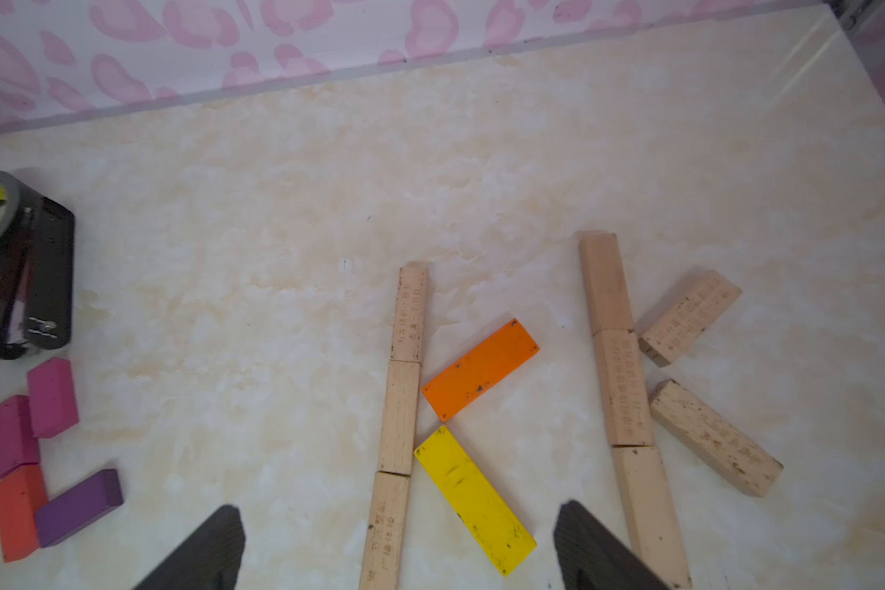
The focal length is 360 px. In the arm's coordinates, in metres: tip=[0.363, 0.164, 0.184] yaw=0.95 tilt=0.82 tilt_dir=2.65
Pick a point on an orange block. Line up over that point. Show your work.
Orange block: at (508, 347)
Going straight down, the gripper lands at: (427, 485)
Offset right in the image ~ 0.064 m
Offset up in the image ~ 0.090 m
Image right, in the arm's axes = (cos(yaw), sin(yaw)) = (cos(0.95), sin(0.95)) = (0.582, 0.813)
Image up, in the arm's axes = (-sin(yaw), cos(yaw)) = (-0.813, 0.582)
Move = offset right * image right + offset up * image up = 0.064 * (0.582, 0.813) + 0.090 * (-0.813, 0.582) = (-0.036, 0.104) m
Goal = tip + move = (0.363, 0.164) + (-0.036, 0.104) = (0.327, 0.268) m
Length of the move = sqrt((-0.036)**2 + 0.104**2) = 0.110 m
Lined up to begin with (within 0.02 m)? 0.110 >= 0.02, so no
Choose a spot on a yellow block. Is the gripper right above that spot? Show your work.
Yellow block: at (490, 520)
Going straight down, the gripper lands at: (427, 485)
Offset right in the image ~ 0.042 m
Offset up in the image ~ -0.019 m
Image right, in the arm's axes = (cos(yaw), sin(yaw)) = (cos(0.95), sin(0.95)) = (0.582, 0.813)
Image up, in the arm's axes = (-sin(yaw), cos(yaw)) = (-0.813, 0.582)
Move = offset right * image right + offset up * image up = 0.042 * (0.582, 0.813) + (-0.019) * (-0.813, 0.582) = (0.040, 0.023) m
Goal = tip + move = (0.363, 0.164) + (0.040, 0.023) = (0.403, 0.187) m
Length of the move = sqrt(0.040**2 + 0.023**2) = 0.046 m
Lined up (within 0.02 m)? 0.046 >= 0.02, so no
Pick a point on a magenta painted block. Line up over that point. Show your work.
Magenta painted block: at (50, 378)
Going straight down, the gripper lands at: (427, 485)
Offset right in the image ~ -0.331 m
Offset up in the image ~ 0.078 m
Image right, in the arm's axes = (cos(yaw), sin(yaw)) = (cos(0.95), sin(0.95)) = (0.582, 0.813)
Image up, in the arm's axes = (-sin(yaw), cos(yaw)) = (-0.813, 0.582)
Move = offset right * image right + offset up * image up = -0.331 * (0.582, 0.813) + 0.078 * (-0.813, 0.582) = (-0.256, -0.224) m
Goal = tip + move = (0.363, 0.164) + (-0.256, -0.224) = (0.107, -0.060) m
Length of the move = sqrt((-0.256)**2 + (-0.224)**2) = 0.340 m
Lined up to begin with (within 0.02 m)? 0.340 >= 0.02, so no
